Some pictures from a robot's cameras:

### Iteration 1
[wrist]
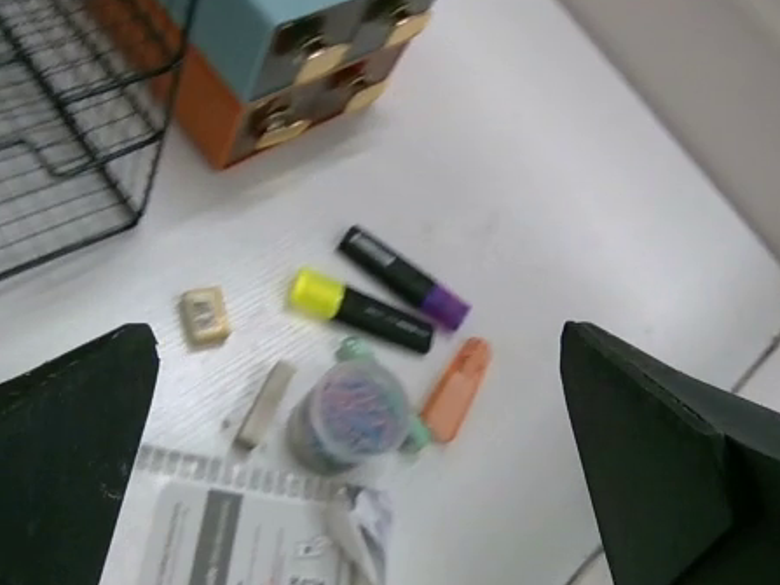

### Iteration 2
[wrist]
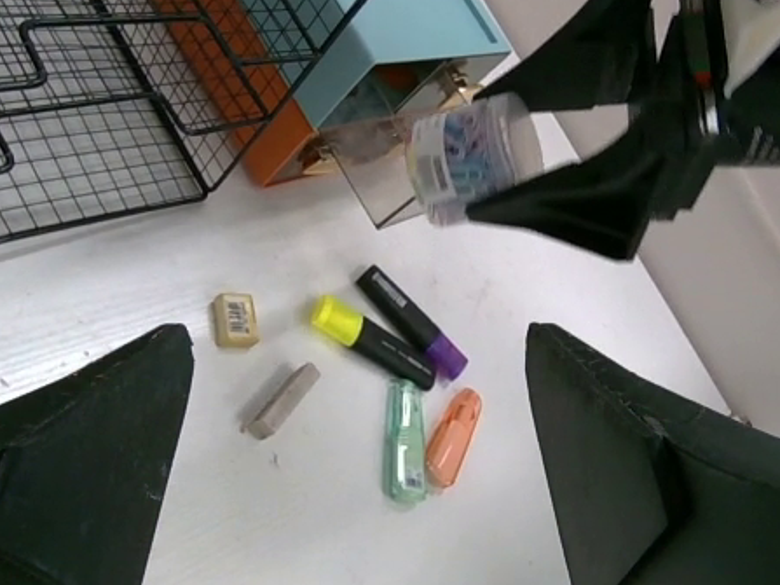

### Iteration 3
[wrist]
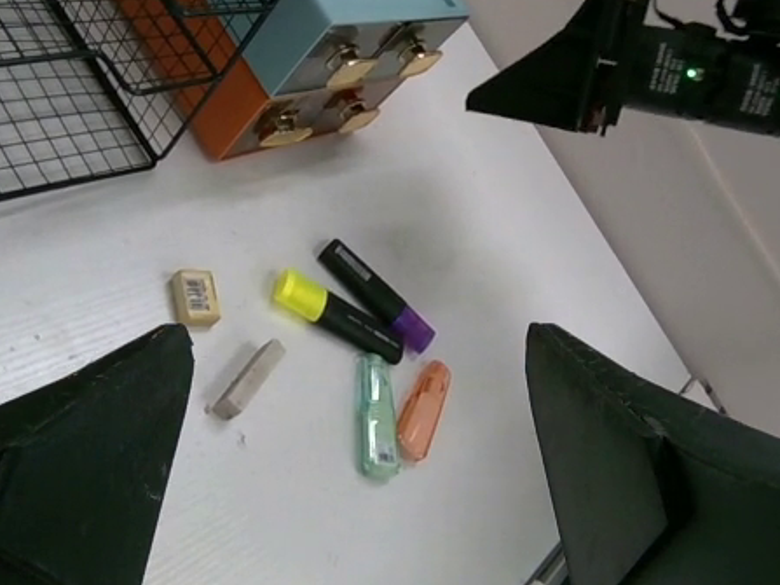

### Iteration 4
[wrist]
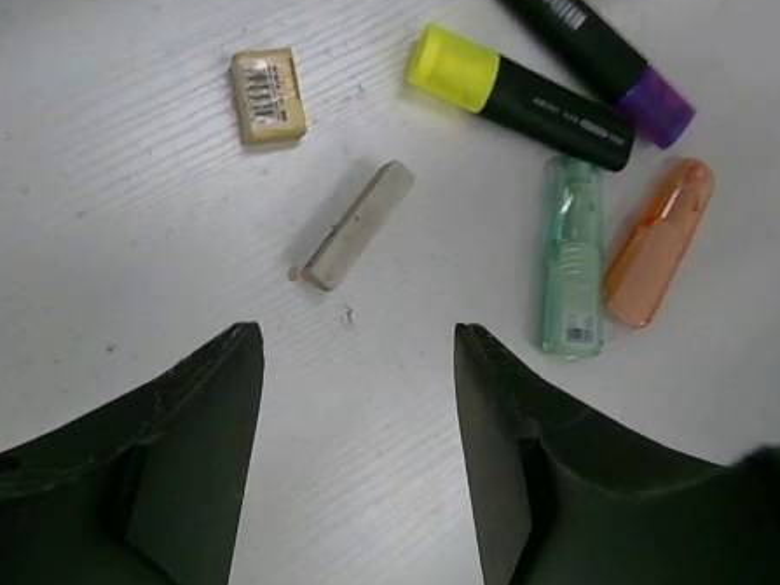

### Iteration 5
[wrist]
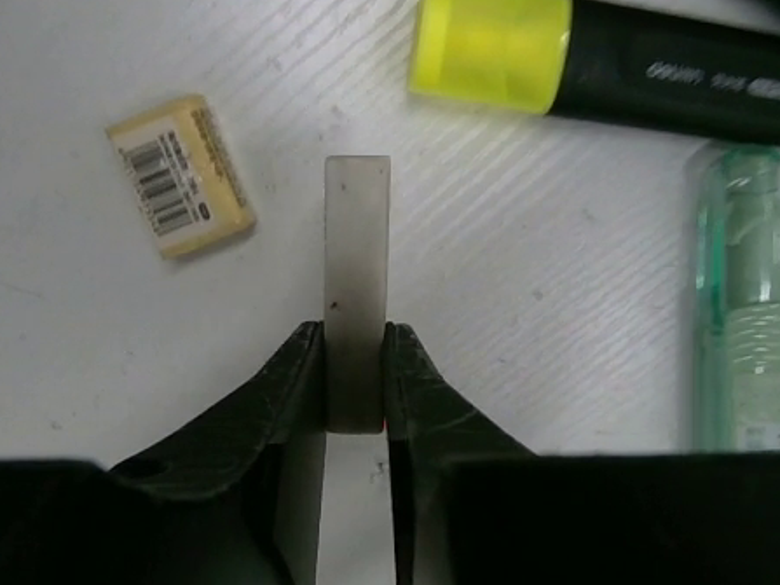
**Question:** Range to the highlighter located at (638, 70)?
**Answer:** 14.9 centimetres.

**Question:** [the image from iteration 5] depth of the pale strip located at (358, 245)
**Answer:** 13.0 centimetres.

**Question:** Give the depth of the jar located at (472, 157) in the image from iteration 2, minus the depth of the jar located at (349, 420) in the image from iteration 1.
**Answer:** -6.1 centimetres.

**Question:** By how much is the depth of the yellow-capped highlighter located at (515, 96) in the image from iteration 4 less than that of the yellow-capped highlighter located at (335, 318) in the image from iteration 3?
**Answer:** 18.6 centimetres.

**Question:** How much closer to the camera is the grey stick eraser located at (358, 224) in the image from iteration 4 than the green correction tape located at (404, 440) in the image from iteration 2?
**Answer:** 21.0 centimetres.

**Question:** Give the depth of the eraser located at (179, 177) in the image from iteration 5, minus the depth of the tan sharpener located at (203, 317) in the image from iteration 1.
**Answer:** -26.5 centimetres.

